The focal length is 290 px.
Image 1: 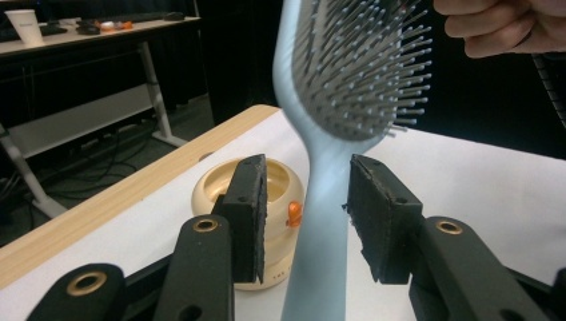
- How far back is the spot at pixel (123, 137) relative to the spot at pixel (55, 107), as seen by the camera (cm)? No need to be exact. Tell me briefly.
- Something like 55 cm.
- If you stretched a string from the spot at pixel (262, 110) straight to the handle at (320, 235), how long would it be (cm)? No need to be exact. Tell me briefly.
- Roughly 58 cm in a straight line.
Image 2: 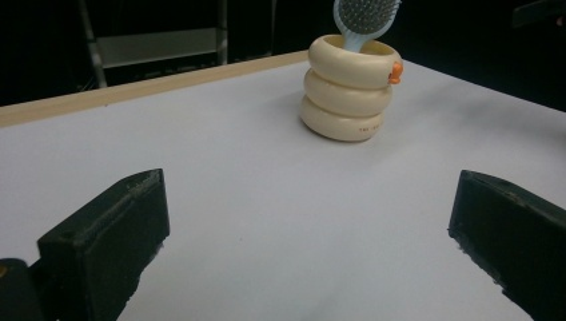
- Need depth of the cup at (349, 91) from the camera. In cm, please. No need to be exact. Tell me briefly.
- Close to 30 cm.
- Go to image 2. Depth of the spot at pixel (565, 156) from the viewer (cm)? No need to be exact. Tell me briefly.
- Around 38 cm.
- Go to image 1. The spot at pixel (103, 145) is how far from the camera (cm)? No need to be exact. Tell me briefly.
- The spot at pixel (103, 145) sits about 188 cm away.
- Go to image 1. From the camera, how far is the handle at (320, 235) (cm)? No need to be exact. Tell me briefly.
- Close to 13 cm.
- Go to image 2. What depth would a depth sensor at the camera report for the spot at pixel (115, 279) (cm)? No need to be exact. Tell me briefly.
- Depth: 6 cm.
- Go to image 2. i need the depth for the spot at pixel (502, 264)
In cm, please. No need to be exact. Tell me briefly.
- 7 cm, roughly.
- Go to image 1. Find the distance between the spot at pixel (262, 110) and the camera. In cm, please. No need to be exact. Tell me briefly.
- Roughly 69 cm.
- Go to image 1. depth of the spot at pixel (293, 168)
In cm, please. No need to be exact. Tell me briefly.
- Roughly 46 cm from the viewpoint.
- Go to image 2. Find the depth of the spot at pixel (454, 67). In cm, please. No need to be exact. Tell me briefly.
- 71 cm.
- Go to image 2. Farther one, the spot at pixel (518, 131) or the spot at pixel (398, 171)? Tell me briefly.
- The spot at pixel (518, 131), I'd say.
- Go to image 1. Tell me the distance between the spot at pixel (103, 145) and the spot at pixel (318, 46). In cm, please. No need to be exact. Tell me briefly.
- Roughly 211 cm.
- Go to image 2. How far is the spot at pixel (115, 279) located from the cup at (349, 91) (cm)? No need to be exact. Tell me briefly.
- Looks like 28 cm.
